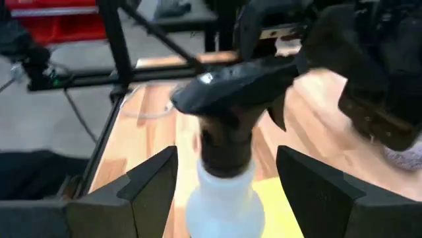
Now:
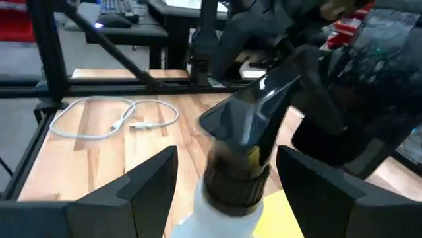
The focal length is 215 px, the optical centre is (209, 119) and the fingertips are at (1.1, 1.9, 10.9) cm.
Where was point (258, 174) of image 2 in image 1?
[244, 139]
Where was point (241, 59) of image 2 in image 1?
[266, 36]
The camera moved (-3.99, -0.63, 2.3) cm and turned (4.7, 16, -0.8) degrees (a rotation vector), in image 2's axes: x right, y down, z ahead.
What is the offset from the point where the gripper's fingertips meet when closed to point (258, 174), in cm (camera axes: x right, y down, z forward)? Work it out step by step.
Match in image 1: (244, 139)
Lens distortion: small
Without the rotation = (244, 139) rotated by (-4.7, -16, 0.8) degrees = (183, 157)
Parallax in x = 183 - 258 = -75 px
Pixels from centre = 183 - 209 = -26 px
Depth = (focal length * move right - pixels from centre * move ahead) / parallax = (215 * (-3.99) - (-26) * 2.3) / (-75) = (-857.85 - (-59.8)) / (-75) = -798.05 / (-75) = 10.6 cm
Right of the camera = (x - centre x) * depth / focal length = (258 - 209) * 10.6 / 215 = 2.4 cm
Down from the camera = (y - centre y) * depth / focal length = (174 - 119) * 10.6 / 215 = 2.7 cm
From the fingertips = (right, down, depth) - fingertips = (2.4, 2.7, 10.6) - (1.1, 1.9, 10.9) = (1.3, 0.8, -0.3) cm
If I closed now, would that point be between the fingertips? yes
